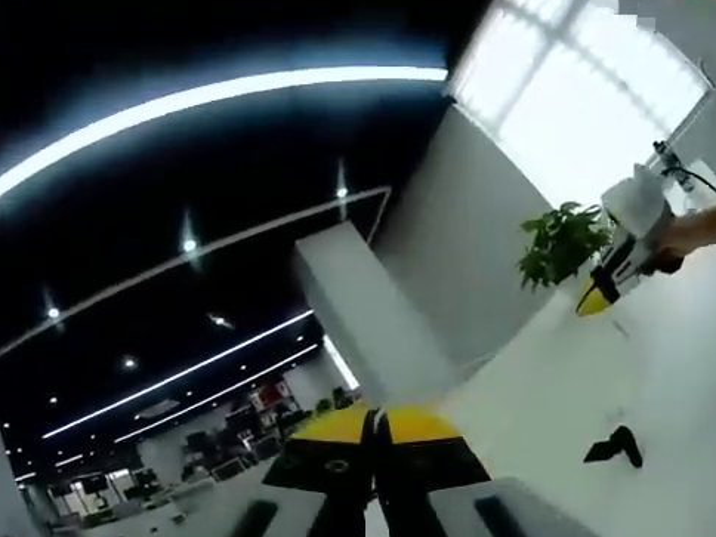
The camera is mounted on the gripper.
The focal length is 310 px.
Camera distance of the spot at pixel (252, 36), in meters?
about 1.45 metres
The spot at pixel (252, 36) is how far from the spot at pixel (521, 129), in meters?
about 2.06 metres
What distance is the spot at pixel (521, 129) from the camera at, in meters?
about 2.03 metres
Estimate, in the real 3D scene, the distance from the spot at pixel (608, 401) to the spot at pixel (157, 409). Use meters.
about 6.30 metres
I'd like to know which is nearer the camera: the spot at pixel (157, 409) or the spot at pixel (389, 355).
the spot at pixel (389, 355)
